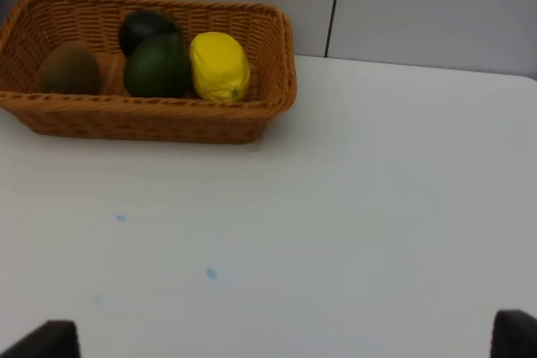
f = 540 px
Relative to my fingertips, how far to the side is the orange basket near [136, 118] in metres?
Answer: left by 0.129 meters
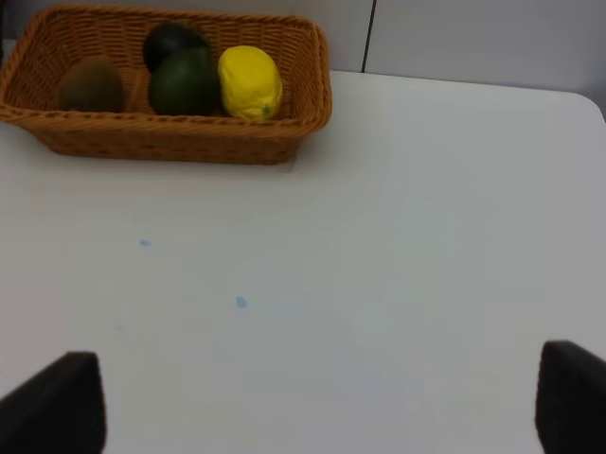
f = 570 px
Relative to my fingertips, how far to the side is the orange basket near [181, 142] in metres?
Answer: left by 0.113 meters
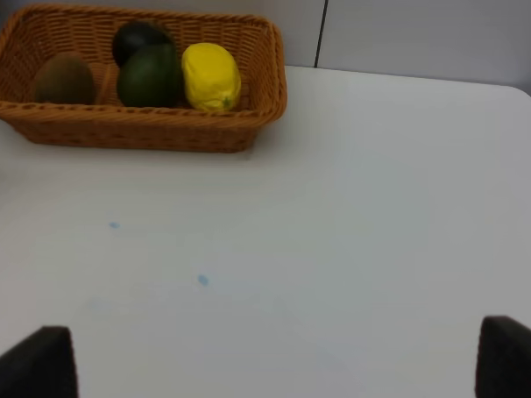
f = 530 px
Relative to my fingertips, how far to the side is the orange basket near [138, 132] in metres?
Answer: left by 0.123 meters
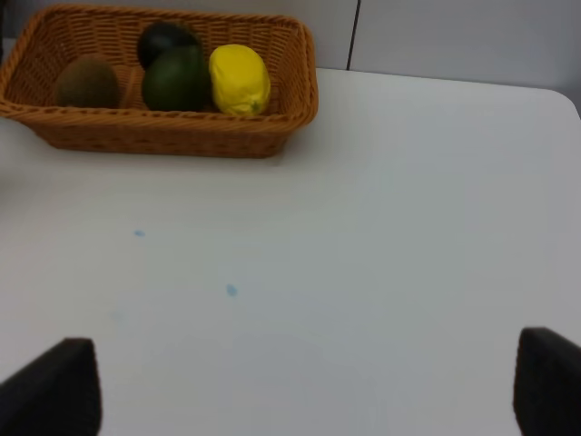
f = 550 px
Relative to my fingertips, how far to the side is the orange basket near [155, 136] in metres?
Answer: left by 0.130 meters
